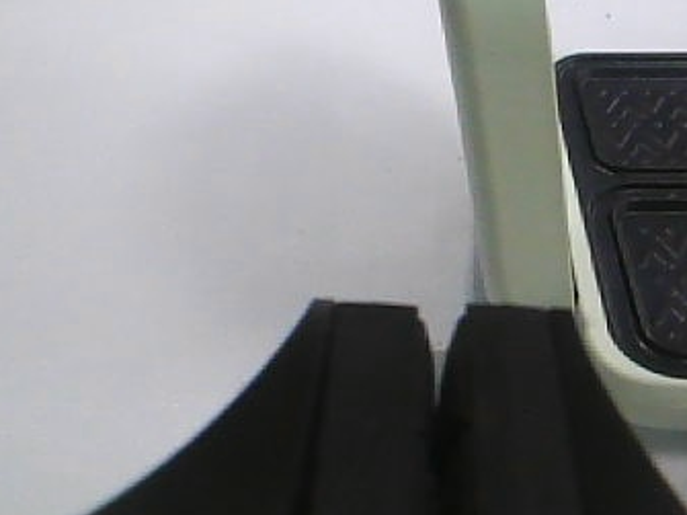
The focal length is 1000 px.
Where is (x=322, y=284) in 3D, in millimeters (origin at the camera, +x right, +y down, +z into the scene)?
(-10, 13, 525)

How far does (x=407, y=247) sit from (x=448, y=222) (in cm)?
3.1

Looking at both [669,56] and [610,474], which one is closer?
[610,474]

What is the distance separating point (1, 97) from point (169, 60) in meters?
0.110

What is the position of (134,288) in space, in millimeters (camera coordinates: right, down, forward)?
(-105, 15, 530)

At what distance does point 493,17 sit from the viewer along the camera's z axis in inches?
11.37

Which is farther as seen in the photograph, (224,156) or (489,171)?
(224,156)

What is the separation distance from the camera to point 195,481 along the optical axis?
84 millimetres

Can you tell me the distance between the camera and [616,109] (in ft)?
1.762

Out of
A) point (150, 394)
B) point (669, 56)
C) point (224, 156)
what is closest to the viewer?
point (150, 394)

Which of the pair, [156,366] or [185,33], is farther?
[185,33]

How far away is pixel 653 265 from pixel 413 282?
0.129 metres

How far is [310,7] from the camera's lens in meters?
0.758

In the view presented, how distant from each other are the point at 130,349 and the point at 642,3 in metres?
0.470

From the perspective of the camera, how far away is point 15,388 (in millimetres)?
483

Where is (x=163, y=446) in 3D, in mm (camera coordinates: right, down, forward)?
(-76, 80, 454)

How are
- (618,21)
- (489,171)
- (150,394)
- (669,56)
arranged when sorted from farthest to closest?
(618,21)
(669,56)
(150,394)
(489,171)

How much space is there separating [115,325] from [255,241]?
8.6cm

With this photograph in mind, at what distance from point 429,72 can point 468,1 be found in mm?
395

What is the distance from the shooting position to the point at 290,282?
52.8 cm

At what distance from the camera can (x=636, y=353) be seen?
15.73 inches

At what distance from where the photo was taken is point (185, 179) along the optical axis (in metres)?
0.600

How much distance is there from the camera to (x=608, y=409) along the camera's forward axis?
0.094m
